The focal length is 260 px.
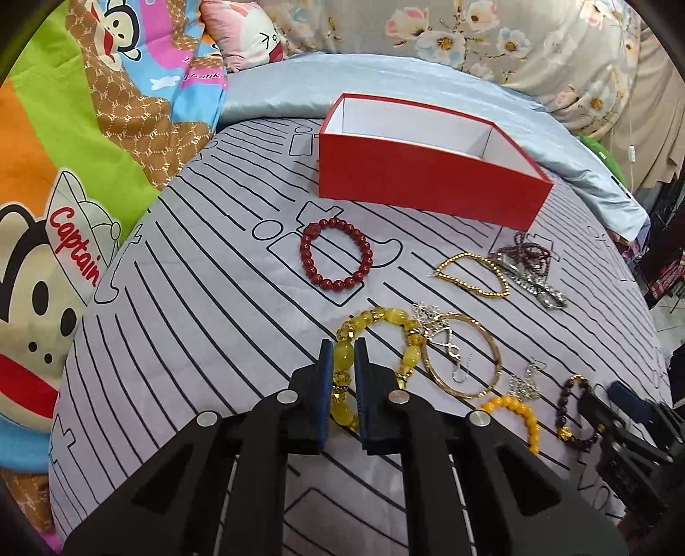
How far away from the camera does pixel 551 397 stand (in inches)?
5.13

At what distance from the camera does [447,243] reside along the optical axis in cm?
21.2

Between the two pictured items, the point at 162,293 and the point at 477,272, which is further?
the point at 477,272

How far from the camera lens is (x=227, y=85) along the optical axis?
1.523 feet

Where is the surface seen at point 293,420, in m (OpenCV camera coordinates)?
(-0.014, 0.041, 0.066)

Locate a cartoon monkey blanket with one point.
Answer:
(64, 213)

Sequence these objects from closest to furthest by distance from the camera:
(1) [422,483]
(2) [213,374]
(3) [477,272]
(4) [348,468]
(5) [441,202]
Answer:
(1) [422,483], (4) [348,468], (2) [213,374], (3) [477,272], (5) [441,202]

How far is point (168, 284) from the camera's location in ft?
0.558

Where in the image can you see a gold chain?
[473, 276]

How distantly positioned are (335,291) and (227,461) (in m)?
0.133

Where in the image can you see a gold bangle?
(464,362)

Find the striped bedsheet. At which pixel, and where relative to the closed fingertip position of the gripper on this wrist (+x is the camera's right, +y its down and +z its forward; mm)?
(205, 308), offset (-93, -14, 31)

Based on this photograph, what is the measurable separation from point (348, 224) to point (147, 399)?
7.79 inches

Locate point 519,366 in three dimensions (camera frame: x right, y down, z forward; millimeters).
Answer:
(124, 62, 147)

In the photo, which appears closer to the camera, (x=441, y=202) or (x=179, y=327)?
(x=179, y=327)

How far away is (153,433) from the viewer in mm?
106

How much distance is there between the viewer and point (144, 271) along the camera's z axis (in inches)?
6.88

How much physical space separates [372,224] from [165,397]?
20.4cm

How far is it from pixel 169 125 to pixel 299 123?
0.223 meters

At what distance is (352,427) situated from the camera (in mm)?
125

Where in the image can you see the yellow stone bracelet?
(385, 318)

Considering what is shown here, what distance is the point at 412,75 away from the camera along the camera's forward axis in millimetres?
664

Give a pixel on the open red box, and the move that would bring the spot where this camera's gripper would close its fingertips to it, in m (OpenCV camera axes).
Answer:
(428, 187), offset (0.077, -0.115, 0.086)
